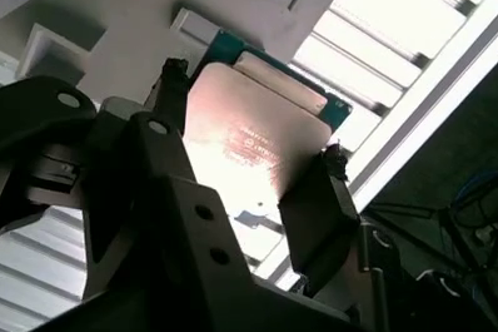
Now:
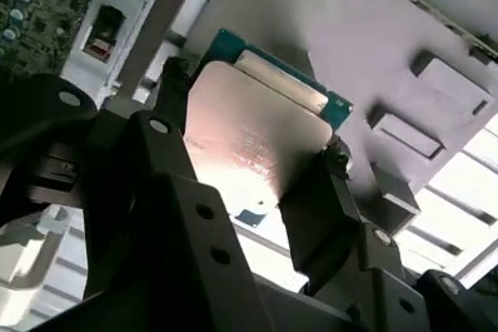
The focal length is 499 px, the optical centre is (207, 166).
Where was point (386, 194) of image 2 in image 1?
hidden
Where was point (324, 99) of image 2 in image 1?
moved
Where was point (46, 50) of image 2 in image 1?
out of view
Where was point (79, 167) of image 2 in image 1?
on the gripper
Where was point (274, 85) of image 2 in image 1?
moved
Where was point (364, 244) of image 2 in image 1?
on the gripper
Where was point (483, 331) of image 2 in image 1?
on the gripper
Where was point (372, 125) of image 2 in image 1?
[172, 25]
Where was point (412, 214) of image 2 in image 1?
hidden
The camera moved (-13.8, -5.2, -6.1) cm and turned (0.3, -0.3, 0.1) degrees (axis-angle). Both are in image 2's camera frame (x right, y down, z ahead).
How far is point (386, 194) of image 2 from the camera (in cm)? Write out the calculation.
In image 1: hidden, so can't triangulate
Depth ≈ 35.2 cm
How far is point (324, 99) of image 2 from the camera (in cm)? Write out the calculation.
In image 1: it moved, so can't triangulate
Depth ≈ 14.0 cm
